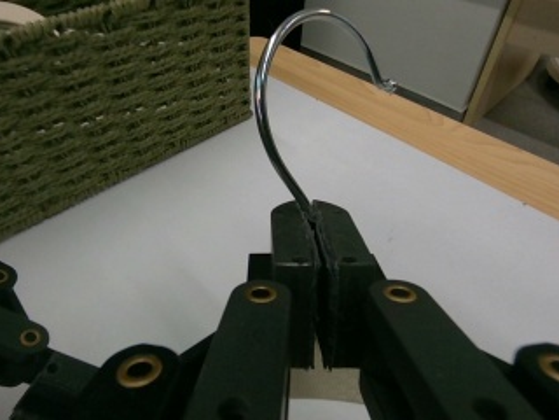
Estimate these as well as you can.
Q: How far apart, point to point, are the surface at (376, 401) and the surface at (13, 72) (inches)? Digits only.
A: 9.3
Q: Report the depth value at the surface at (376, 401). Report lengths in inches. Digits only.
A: 2.8
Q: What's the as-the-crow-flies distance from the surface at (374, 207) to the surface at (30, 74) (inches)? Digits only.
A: 9.0
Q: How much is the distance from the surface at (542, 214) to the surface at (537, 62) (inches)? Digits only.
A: 68.9
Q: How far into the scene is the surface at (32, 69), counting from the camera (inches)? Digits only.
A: 8.2
